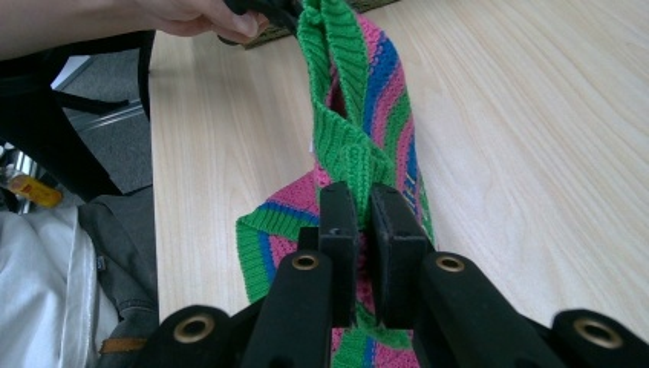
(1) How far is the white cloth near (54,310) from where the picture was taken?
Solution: 28.0 centimeters
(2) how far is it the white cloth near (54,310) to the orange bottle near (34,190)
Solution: 105.7 centimeters
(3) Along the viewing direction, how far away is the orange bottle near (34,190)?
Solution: 106.4 centimeters
